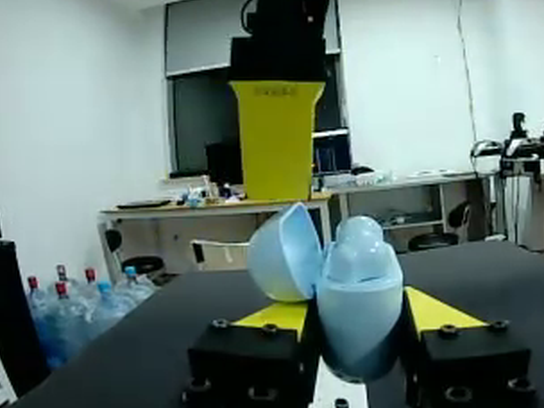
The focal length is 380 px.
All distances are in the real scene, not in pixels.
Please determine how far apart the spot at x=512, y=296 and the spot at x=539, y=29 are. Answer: 10.2 ft
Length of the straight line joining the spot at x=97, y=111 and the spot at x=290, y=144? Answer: 9.6 ft
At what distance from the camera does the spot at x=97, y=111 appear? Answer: 8.6 ft
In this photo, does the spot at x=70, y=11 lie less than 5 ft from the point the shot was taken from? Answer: No
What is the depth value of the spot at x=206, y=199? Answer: 8.2 ft
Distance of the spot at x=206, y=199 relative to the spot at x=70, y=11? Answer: 5.6 ft
